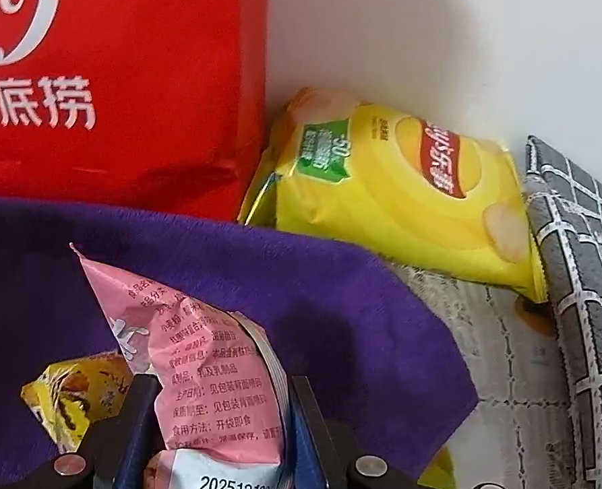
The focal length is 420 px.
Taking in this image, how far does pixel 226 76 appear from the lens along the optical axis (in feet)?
0.489

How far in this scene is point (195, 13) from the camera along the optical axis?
129mm

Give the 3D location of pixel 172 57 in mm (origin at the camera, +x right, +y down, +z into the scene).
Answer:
(-46, -73, 142)

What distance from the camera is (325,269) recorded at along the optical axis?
18.7 centimetres

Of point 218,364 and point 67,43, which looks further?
point 67,43

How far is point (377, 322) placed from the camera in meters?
0.172

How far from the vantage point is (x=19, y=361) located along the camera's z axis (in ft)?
0.511

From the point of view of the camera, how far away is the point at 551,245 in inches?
7.93

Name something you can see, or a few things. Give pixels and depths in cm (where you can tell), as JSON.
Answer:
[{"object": "yellow chips bag", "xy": [401, 194], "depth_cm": 21.7}, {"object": "crumpled pink packet", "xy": [212, 403], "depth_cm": 8.7}, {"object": "yellow packet", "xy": [77, 397]}, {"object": "towel", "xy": [9, 282], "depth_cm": 18.0}]

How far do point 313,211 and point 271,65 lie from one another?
0.118m

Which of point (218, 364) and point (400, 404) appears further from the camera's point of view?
point (400, 404)

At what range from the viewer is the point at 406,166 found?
225mm

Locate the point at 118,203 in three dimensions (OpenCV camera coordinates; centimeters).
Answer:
(-9.2, -2.3, 19.8)

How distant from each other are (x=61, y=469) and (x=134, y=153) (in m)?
0.146

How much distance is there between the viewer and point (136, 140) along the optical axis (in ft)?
0.560

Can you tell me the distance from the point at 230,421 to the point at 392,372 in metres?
0.092

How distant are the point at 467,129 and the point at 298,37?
138 mm

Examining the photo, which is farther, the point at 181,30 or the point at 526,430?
the point at 526,430
